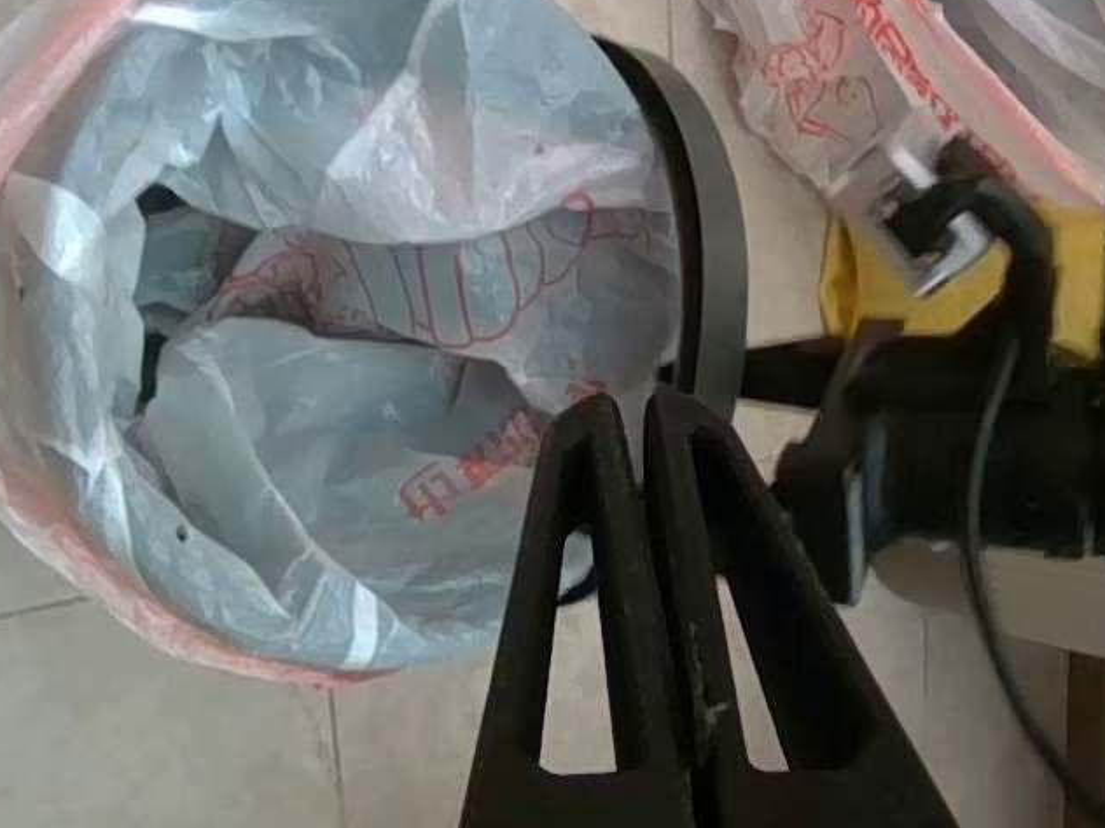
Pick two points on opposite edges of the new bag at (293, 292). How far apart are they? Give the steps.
Actual size ≈ 25.0 cm
Edge pixels: (22, 544), (581, 26)
Size in pixels = √((581 − 22)² + (544 − 26)²) = 762 px
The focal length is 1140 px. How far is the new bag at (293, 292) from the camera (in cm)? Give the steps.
Distance = focal length × actual size ÷ size in pixels = 1140 × 25.0 ÷ 762 = 37.4 cm
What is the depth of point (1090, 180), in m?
0.617
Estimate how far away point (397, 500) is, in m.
0.418
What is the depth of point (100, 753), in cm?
61.6
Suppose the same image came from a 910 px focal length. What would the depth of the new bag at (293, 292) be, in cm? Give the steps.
Distance = focal length × actual size ÷ size in pixels = 910 × 25.0 ÷ 762 = 29.9 cm
